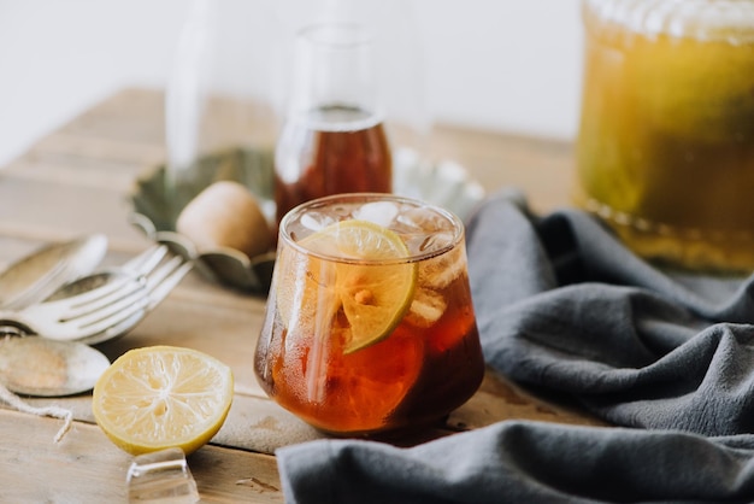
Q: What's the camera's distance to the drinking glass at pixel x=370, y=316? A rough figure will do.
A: Estimated at 60 cm.
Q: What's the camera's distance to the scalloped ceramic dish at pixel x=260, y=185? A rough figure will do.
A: Estimated at 83 cm.
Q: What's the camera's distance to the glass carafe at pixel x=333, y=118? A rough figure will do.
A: Estimated at 75 cm.
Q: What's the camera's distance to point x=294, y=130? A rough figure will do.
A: Estimated at 75 cm.
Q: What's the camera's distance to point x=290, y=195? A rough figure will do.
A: Estimated at 76 cm.
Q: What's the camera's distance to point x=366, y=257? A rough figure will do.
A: Estimated at 61 cm.
